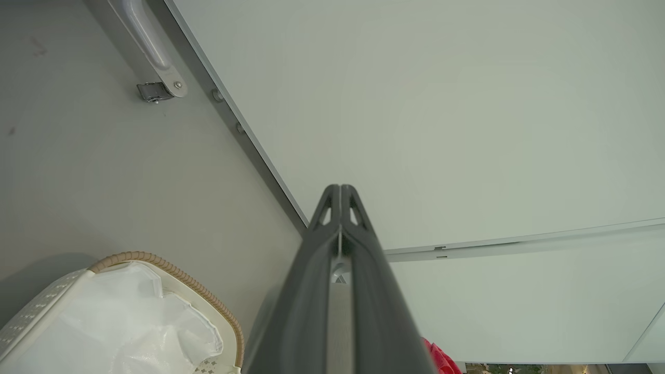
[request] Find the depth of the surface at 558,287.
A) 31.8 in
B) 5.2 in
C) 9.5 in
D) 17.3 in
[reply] A
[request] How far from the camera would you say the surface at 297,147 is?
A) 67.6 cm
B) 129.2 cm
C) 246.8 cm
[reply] A
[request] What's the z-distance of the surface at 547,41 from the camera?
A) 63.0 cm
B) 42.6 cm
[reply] B
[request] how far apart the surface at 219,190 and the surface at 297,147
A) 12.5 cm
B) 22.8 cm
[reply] B
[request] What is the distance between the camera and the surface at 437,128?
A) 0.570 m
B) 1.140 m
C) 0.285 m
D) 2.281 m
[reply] A
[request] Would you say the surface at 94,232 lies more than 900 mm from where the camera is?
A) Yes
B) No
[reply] B
